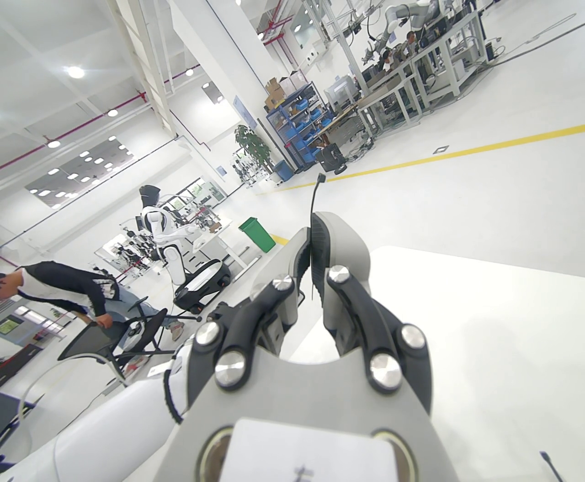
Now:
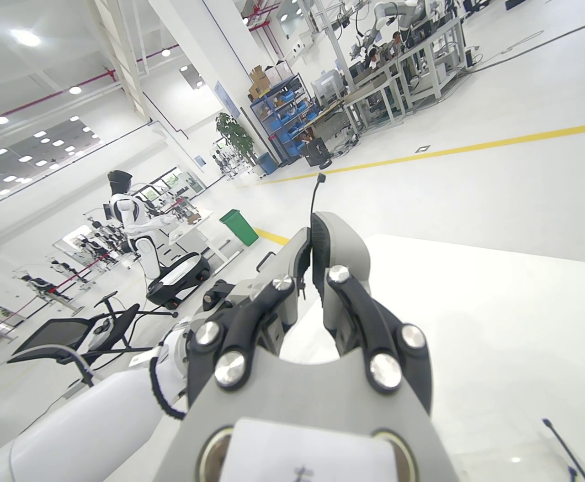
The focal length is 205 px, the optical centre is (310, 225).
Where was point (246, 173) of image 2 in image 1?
[264, 180]
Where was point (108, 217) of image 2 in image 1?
[139, 228]
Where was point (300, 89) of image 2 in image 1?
[314, 96]
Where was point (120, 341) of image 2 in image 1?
[151, 343]
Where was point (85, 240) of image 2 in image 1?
[121, 248]
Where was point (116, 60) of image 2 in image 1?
[147, 83]
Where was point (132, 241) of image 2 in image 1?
[161, 249]
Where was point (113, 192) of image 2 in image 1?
[144, 205]
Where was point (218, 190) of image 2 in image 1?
[238, 197]
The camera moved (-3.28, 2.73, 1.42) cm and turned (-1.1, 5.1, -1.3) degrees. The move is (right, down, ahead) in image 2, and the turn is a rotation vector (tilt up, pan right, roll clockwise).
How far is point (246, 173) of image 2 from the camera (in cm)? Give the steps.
Same point in image 1: (264, 180)
Lens distortion: small
With the camera's turn undone = (264, 180) rotated by (1.1, -5.1, 1.3) degrees = (245, 173)
Parallax in x = 245 − 246 = -1 px, too small to triangulate
Depth by eye ≈ 625.3 cm
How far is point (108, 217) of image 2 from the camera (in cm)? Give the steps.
Same point in image 1: (139, 228)
Lens distortion: small
With the camera's turn undone = (139, 228) rotated by (1.1, -5.1, 1.3) degrees = (105, 220)
Parallax in x = 105 − 108 = -3 px, too small to triangulate
Depth by eye ≈ 213.7 cm
